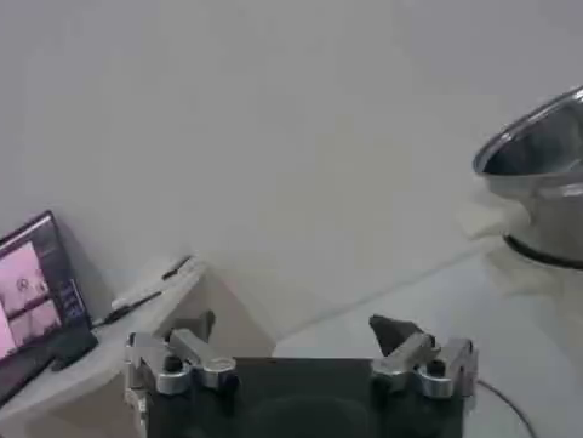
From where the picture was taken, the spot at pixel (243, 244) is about 76.7cm away.
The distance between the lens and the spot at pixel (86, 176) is 77.2cm.
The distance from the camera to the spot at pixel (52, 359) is 64.8cm.
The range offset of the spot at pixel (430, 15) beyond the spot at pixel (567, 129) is 17.7cm.
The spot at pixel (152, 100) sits 71.5cm from the camera.
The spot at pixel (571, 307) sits 33.4cm from the camera.
